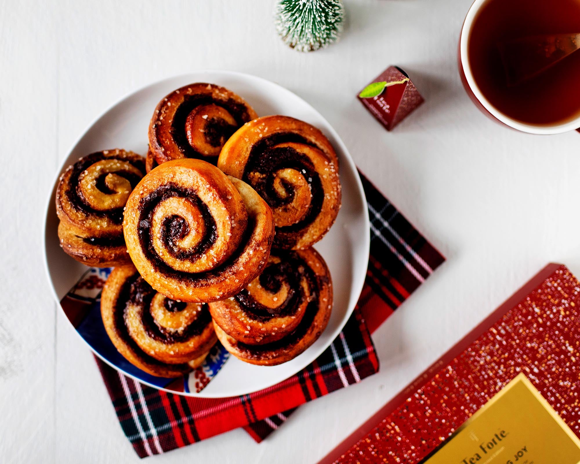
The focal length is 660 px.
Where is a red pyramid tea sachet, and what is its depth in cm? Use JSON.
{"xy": [391, 97], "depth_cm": 45.2}
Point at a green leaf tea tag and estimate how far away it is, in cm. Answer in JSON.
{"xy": [378, 88], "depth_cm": 43.9}
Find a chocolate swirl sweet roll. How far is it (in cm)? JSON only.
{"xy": [196, 230], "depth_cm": 38.0}
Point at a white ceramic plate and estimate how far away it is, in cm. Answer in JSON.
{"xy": [332, 244], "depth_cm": 47.2}
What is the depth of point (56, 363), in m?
0.51
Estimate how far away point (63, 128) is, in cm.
50.4
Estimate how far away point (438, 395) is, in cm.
45.8
